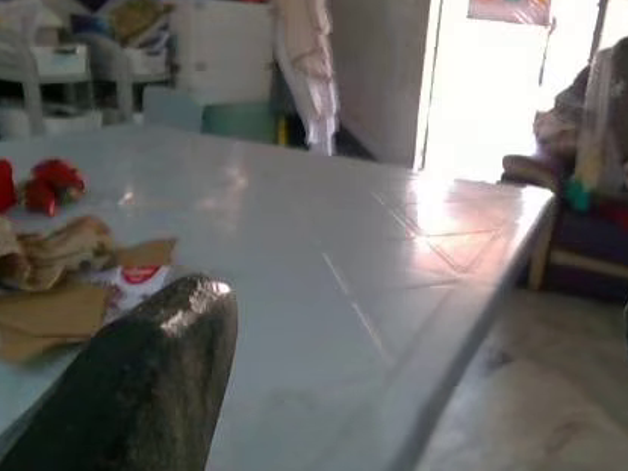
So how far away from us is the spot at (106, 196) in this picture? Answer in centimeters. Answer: 68.0 centimeters
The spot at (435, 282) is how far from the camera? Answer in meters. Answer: 0.480 meters
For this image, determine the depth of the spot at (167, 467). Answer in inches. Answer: 2.9 inches
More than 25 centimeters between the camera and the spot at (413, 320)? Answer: yes
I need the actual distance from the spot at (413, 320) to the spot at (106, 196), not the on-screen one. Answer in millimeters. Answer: 403 millimeters
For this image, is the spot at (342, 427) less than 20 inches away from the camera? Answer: yes
